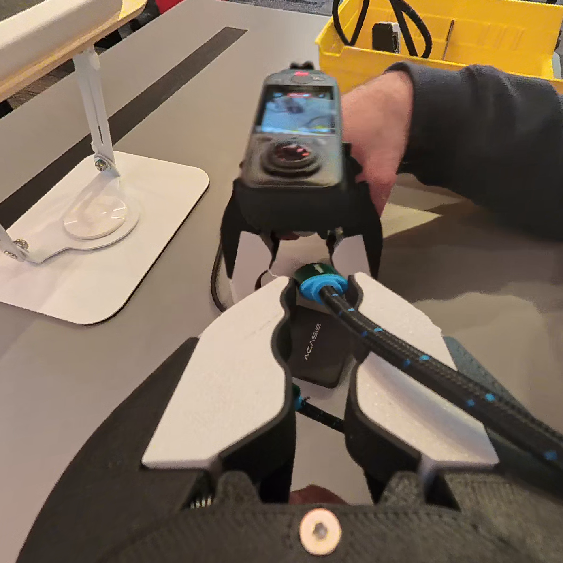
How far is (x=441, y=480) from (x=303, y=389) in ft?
0.696

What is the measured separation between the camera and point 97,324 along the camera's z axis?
31.6cm

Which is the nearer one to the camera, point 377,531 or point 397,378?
point 377,531

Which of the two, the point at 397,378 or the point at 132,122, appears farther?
the point at 132,122

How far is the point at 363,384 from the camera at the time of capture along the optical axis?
0.243ft

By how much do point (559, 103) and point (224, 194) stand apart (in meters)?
0.333

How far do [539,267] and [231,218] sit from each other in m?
0.307

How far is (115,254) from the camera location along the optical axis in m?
0.359

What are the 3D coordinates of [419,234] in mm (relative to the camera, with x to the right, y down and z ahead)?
(153, -50, 344)

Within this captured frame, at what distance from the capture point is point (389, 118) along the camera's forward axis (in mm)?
243

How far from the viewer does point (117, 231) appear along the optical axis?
371mm

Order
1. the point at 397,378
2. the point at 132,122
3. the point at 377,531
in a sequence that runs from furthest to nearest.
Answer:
the point at 132,122 → the point at 397,378 → the point at 377,531

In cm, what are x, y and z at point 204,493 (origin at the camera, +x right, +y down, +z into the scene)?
(-1.4, 4.0, 6.1)

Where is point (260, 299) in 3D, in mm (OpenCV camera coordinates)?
(-6, 7, 111)

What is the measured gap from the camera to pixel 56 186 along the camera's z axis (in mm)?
427

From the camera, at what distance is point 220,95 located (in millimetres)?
536

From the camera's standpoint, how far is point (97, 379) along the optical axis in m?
0.284

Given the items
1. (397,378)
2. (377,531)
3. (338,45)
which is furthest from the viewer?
(338,45)

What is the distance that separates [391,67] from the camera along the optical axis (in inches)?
10.09

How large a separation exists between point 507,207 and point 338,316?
302mm

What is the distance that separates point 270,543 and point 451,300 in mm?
298

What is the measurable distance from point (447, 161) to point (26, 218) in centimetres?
43.5
